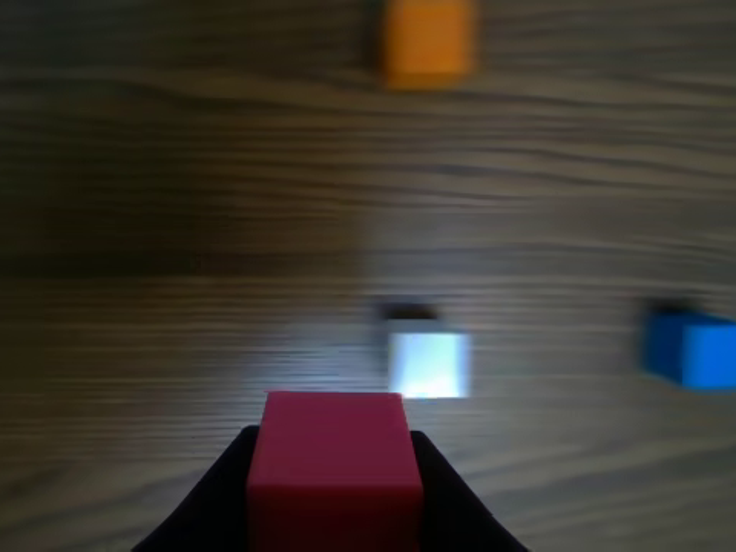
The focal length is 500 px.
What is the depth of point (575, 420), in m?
0.227
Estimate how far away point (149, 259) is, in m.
0.205
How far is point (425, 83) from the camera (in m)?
0.195
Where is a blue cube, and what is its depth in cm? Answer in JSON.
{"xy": [701, 347], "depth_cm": 19.8}
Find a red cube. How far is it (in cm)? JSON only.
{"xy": [333, 482], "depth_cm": 7.1}
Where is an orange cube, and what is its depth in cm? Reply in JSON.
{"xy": [428, 69], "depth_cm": 17.9}
